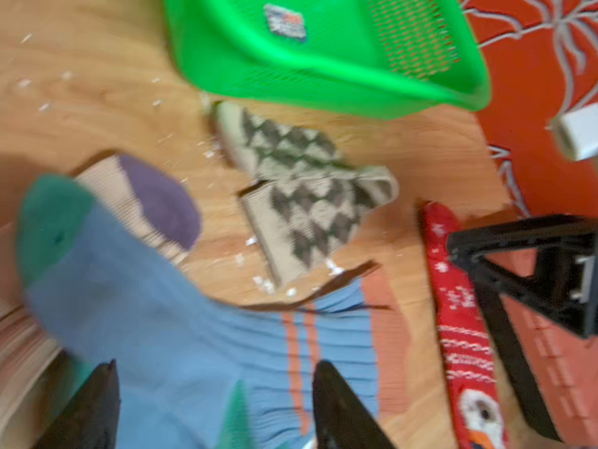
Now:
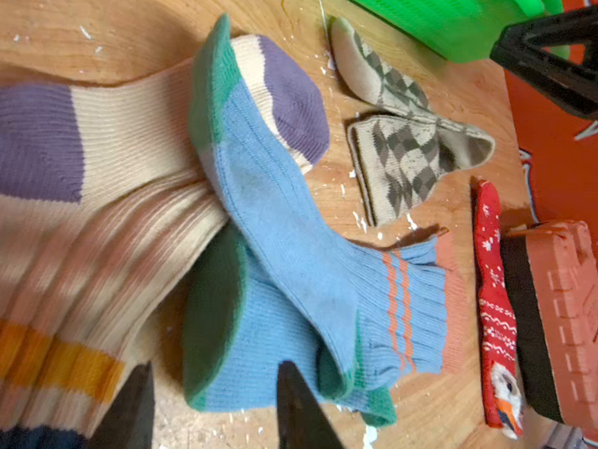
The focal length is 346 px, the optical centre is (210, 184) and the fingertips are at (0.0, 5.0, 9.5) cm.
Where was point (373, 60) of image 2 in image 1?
[267, 127]
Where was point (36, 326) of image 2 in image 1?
out of view
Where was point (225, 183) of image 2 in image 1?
[47, 312]
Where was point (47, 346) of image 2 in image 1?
out of view
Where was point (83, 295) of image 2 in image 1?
out of view
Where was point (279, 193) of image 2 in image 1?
[137, 293]
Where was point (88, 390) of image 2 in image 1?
out of view
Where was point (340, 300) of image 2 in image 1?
[208, 378]
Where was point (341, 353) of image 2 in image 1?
[203, 432]
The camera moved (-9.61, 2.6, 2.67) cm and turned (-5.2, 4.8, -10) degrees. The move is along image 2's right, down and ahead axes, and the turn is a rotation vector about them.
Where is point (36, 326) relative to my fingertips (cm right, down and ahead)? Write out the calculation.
In image 1: out of view, so can't triangulate
Estimated depth ≈ 10.4 cm
Right of the camera ≈ -5.2 cm
Down from the camera ≈ 4.0 cm
Offset = (right, down, depth) − fingertips = (-5.2, 4.0, 10.4) − (0.0, 5.0, 9.5) = (-5.2, -1.0, 0.9) cm
Between the fingers? no
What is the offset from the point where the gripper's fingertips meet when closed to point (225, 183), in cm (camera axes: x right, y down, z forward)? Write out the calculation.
In image 1: (47, 312)
Lens distortion: small
Corrected for the turn = (47, 312) rotated by (5.2, -4.8, 10) degrees = (-3, 250)
Disparity in x = -3 − 225 = -228 px
Pixels from centre = -3 − 210 = -213 px
Depth = (focal length × move right − pixels from centre × move ahead) ÷ disparity = (346 × (-9.61) − (-213) × 2.67) ÷ (-228) = (-3325.06 − (-568.71)) ÷ (-228) = -2756.35 ÷ (-228) = 12.1 cm
Right of the camera = (x − centre x) × depth ÷ focal length = (225 − 210) × 12.1 ÷ 346 = 0.5 cm
Down from the camera = (y − centre y) × depth ÷ focal length = (183 − 184) × 12.1 ÷ 346 = 0.0 cm
Offset = (right, down, depth) − fingertips = (0.5, 0.0, 12.1) − (0.0, 5.0, 9.5) = (0.5, -5.0, 2.6) cm
Between the fingers? no
